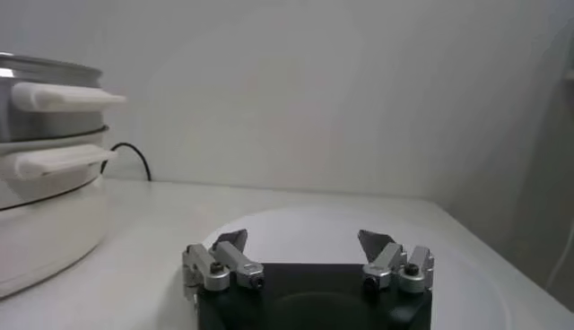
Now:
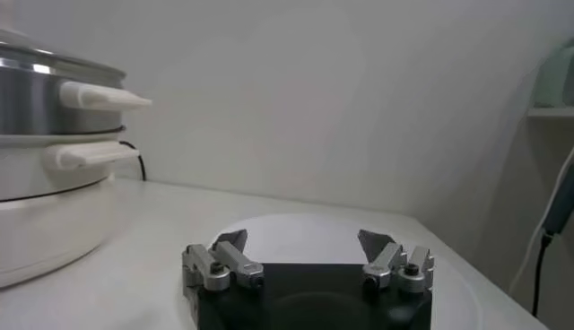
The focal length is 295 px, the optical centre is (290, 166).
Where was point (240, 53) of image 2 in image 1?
[234, 39]
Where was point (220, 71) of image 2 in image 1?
[214, 61]
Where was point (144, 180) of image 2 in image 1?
[149, 180]
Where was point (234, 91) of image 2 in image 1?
[231, 80]
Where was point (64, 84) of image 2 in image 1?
[15, 86]
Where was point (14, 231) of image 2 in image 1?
out of view
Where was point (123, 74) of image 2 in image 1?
[98, 72]
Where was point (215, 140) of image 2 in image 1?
[216, 134]
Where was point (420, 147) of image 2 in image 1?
[437, 126]
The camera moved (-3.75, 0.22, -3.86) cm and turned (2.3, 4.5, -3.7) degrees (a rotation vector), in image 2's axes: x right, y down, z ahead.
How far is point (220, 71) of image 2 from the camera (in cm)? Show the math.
In image 1: (214, 61)
Lens distortion: small
Without the rotation = (214, 61) rotated by (-2.3, -4.5, 3.7) degrees = (197, 67)
Disparity in x = 197 − 220 = -23 px
Pixels from centre = 197 − 290 = -93 px
Depth = (focal length × move right − pixels from centre × move ahead) ÷ disparity = (295 × (-3.75) − (-93) × (-3.86)) ÷ (-23) = (-1106.25 − 358.98) ÷ (-23) = -1465.23 ÷ (-23) = 63.7 cm
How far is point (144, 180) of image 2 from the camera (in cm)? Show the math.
In image 1: (149, 180)
Lens distortion: small
Without the rotation = (149, 180) rotated by (-2.3, -4.5, 3.7) degrees = (118, 182)
Disparity in x = 118 − 144 = -26 px
Pixels from centre = 118 − 290 = -172 px
Depth = (focal length × move right − pixels from centre × move ahead) ÷ disparity = (295 × (-3.75) − (-172) × (-3.86)) ÷ (-26) = (-1106.25 − 663.92) ÷ (-26) = -1770.17 ÷ (-26) = 68.1 cm
